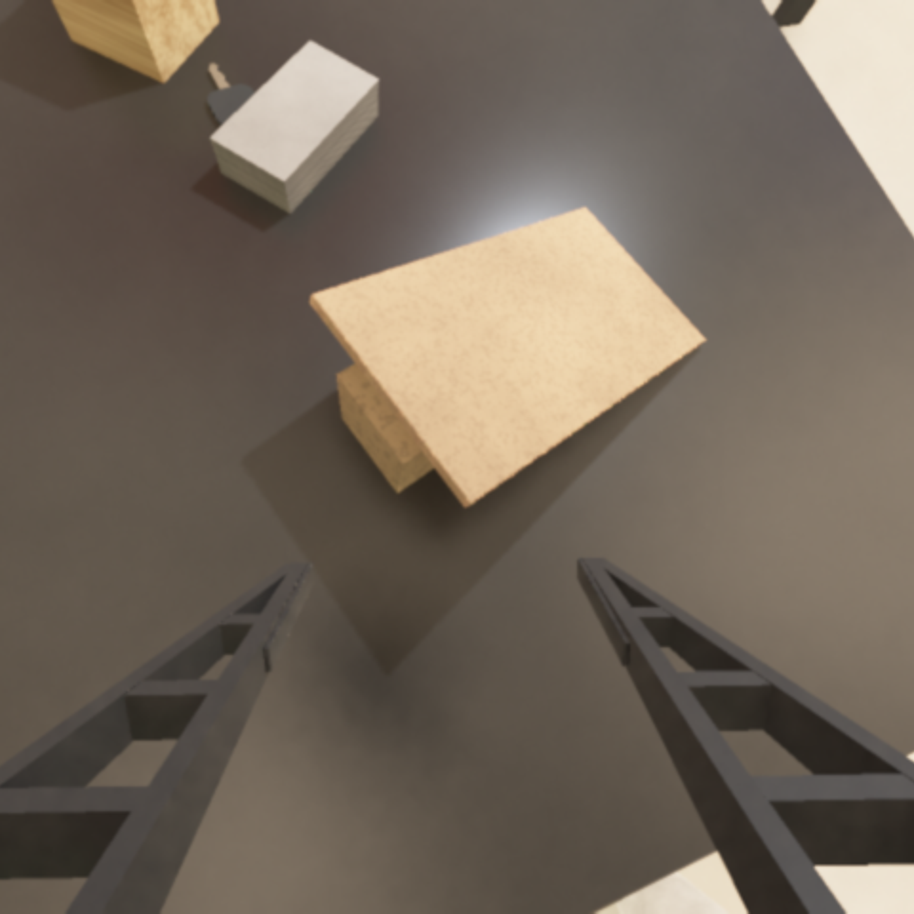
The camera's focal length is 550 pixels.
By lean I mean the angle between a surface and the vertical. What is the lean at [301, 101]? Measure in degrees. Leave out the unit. 90
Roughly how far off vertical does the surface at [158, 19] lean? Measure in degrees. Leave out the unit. 0
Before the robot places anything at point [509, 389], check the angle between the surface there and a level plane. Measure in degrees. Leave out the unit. 17
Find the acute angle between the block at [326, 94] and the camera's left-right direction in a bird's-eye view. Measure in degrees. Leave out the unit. 60
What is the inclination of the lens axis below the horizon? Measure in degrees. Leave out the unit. 71
